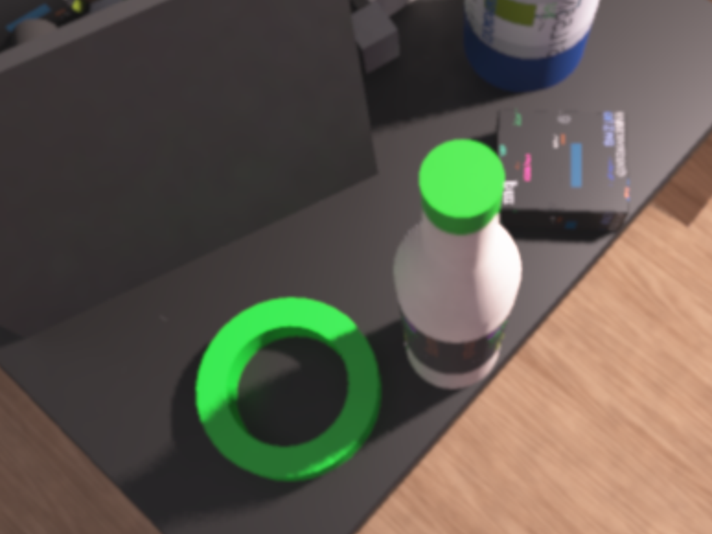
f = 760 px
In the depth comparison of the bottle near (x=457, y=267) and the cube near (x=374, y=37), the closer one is the bottle.
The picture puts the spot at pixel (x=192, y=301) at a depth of 0.516 meters.
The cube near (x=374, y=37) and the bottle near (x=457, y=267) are 0.278 meters apart.
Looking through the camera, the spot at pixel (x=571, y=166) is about 0.490 meters away.
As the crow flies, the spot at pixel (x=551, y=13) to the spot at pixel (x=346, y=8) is 0.156 meters.
